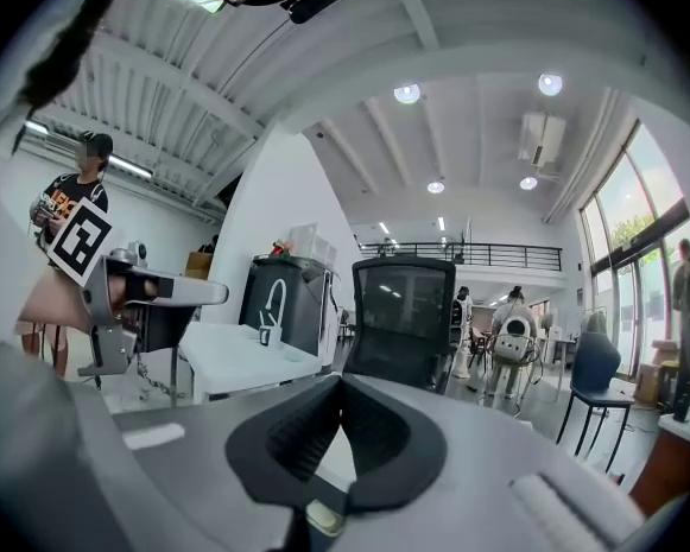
Between the surface at column 254, row 316 and the surface at column 417, row 261, what's closest to the camera?
the surface at column 417, row 261
Looking at this photo, what's the depth of the surface at column 274, row 260?
122 cm
Depth estimate for the surface at column 350, row 255, please.
404 cm
Depth reading at the surface at column 202, row 330?
69 cm
